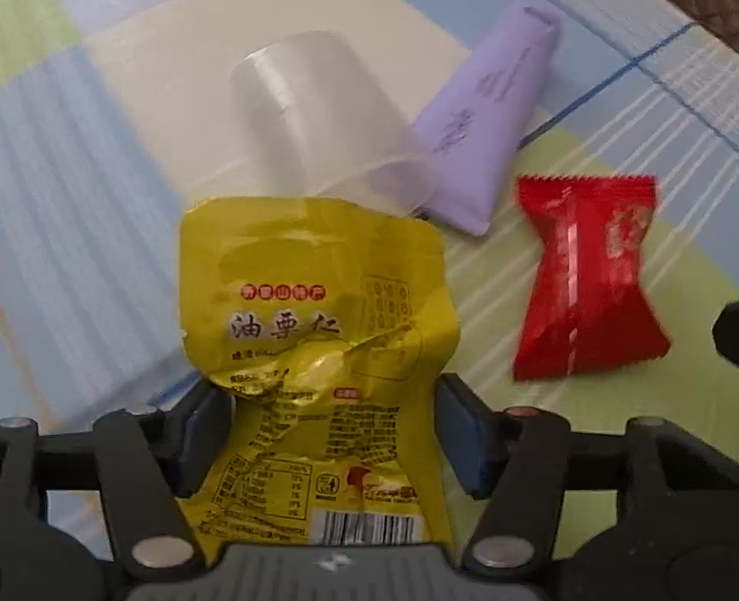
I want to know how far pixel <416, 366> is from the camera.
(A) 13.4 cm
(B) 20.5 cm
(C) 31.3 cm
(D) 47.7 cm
(A) 13.4 cm
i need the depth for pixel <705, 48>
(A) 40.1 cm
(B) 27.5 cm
(B) 27.5 cm
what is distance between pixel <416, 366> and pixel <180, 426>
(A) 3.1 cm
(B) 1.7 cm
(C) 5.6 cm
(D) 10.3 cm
(C) 5.6 cm
